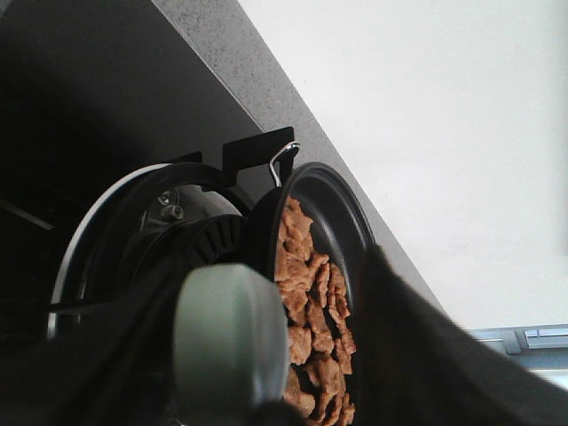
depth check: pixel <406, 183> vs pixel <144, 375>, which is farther pixel <406, 183>
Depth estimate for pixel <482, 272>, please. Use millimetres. 810
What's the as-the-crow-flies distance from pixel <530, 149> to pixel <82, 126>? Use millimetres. 487
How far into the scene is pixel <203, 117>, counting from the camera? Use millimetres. 307
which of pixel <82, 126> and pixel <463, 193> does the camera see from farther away pixel <463, 193>
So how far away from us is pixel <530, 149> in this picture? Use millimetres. 512
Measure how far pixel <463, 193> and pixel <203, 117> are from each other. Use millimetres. 421
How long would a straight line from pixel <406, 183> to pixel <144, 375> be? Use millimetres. 542
